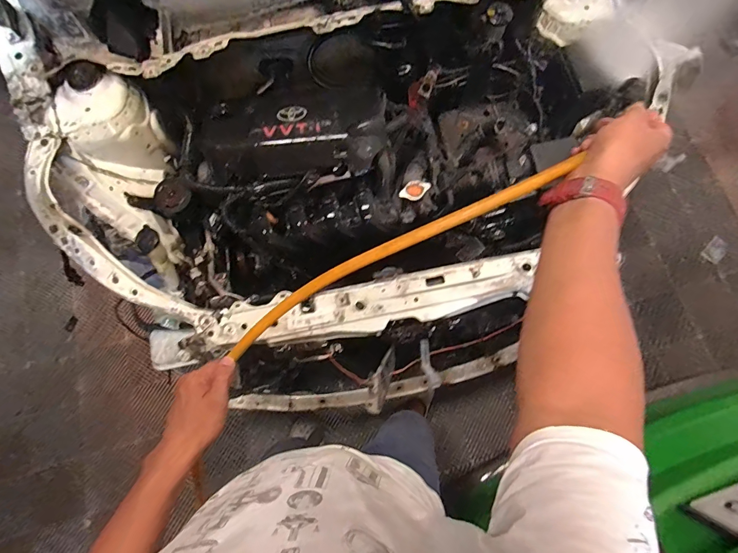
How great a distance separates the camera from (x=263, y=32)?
786 millimetres

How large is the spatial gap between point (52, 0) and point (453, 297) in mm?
1074

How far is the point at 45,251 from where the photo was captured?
166.0 centimetres

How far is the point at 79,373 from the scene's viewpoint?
1.457 metres

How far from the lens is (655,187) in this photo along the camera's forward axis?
1.732 metres

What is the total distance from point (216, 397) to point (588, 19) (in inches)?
42.01

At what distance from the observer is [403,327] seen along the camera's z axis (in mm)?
851

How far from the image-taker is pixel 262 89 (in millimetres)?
1057

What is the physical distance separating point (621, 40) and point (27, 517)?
2.330 metres

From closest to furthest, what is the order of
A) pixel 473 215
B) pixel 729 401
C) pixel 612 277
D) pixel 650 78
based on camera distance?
1. pixel 612 277
2. pixel 473 215
3. pixel 650 78
4. pixel 729 401

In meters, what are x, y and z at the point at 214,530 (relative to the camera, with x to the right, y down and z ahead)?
(-0.133, 0.217, 0.318)

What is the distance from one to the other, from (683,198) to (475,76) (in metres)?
1.350

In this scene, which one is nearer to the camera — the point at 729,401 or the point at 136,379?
the point at 729,401

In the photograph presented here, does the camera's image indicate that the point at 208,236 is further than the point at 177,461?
Yes

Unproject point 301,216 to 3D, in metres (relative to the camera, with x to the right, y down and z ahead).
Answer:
(-0.161, -0.143, 0.880)

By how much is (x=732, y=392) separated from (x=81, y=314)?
2.179 metres

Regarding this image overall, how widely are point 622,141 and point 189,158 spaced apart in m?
0.869

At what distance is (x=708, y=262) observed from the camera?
1.471 meters

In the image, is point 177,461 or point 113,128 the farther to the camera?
point 113,128

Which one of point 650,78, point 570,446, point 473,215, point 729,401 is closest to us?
point 570,446

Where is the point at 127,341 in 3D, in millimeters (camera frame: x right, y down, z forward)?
(-970, 261, 1493)

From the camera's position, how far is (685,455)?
85.0 cm

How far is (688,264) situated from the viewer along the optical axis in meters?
1.503
